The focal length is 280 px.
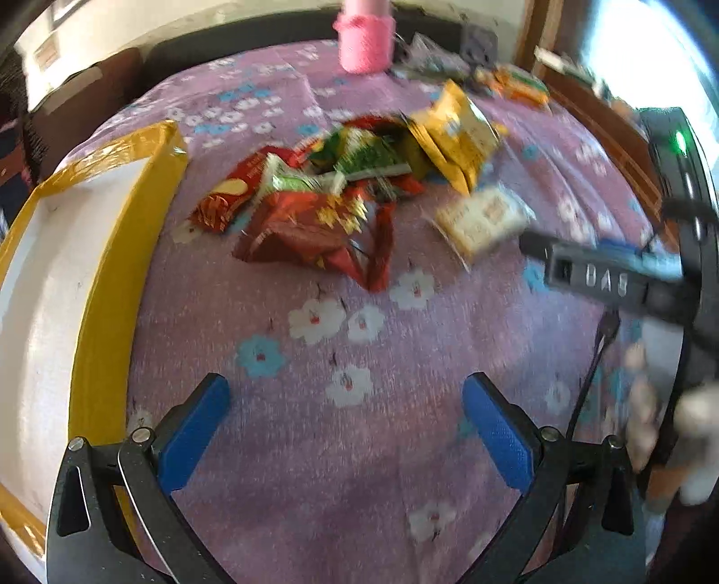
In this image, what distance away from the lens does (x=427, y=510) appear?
86 millimetres

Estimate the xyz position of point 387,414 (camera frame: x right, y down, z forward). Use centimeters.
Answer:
(1.7, 5.0, 10.8)

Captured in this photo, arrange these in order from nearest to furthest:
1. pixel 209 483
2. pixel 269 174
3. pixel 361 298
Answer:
1. pixel 209 483
2. pixel 361 298
3. pixel 269 174

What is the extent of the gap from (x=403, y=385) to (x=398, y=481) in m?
0.043

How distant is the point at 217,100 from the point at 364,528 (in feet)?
1.300

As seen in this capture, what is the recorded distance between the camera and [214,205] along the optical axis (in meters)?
0.154

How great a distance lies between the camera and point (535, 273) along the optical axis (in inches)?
5.81

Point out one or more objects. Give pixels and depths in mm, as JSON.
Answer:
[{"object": "dark red packet", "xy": [314, 233], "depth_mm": 119}, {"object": "yellow cracker bag", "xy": [454, 134], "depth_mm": 147}, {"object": "pale biscuit packet", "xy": [481, 220], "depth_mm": 154}, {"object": "yellow-rimmed white tray", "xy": [112, 278], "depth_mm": 101}, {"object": "green pea packet", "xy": [368, 157], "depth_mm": 156}]

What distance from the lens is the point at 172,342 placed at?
4.70 inches

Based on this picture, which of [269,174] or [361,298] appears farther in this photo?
[269,174]

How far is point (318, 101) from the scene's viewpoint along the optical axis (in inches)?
9.66

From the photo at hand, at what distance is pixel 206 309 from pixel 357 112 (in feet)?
0.774

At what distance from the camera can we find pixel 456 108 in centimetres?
14.7

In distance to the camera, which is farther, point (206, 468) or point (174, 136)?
point (174, 136)

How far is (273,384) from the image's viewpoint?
0.113 meters

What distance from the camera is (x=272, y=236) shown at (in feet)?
0.400

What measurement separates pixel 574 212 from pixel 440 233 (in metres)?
0.144

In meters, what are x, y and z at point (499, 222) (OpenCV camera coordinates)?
(0.098, -0.047, 0.155)
